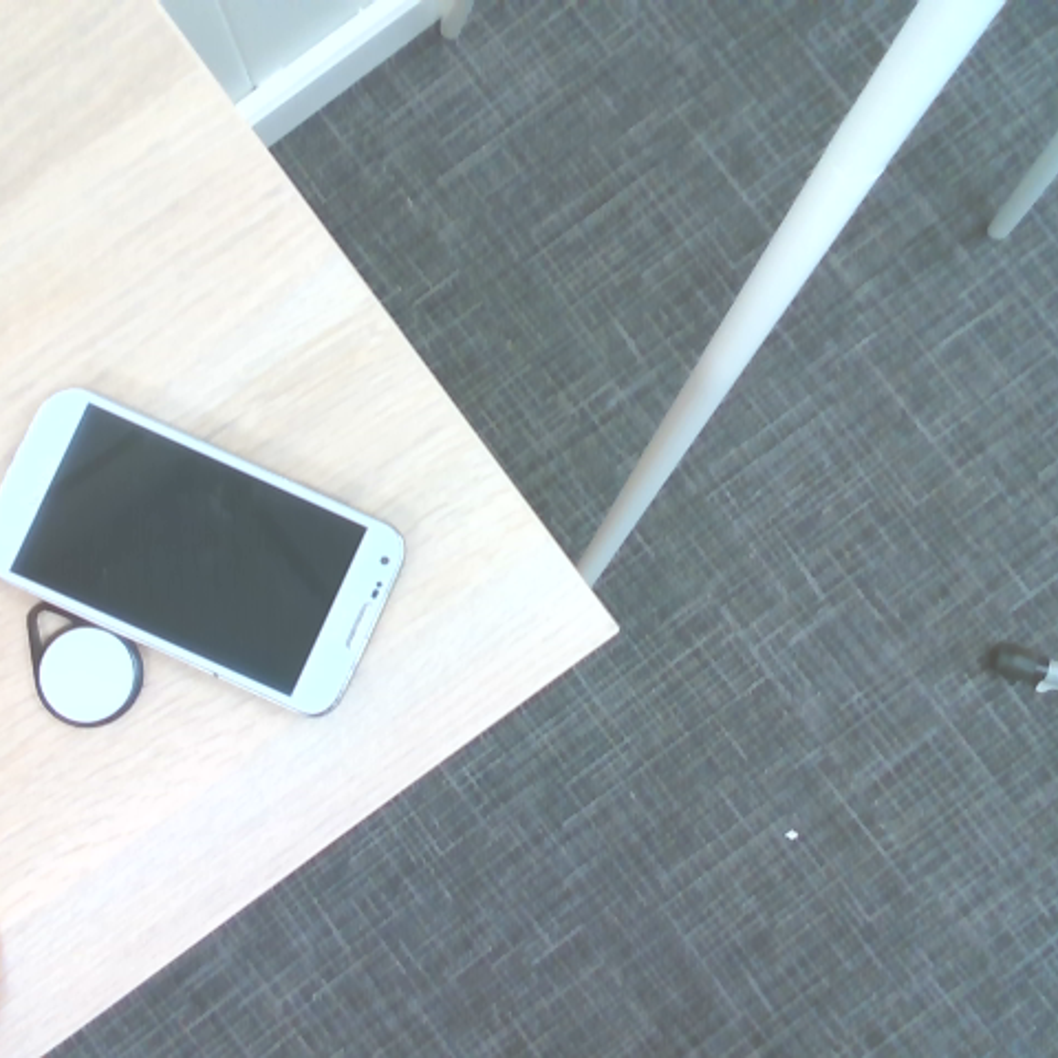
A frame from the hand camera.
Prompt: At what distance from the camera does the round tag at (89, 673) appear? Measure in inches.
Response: Approx. 17.1 in.

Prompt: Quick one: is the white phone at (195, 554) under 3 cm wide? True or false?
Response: False.

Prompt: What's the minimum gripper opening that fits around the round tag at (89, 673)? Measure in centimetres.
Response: Approx. 3.7 cm.

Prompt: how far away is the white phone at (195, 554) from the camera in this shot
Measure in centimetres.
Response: Approx. 43.2 cm.

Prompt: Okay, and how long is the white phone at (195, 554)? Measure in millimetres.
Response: Approx. 129 mm.

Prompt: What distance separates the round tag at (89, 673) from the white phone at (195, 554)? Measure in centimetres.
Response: Approx. 5.2 cm.

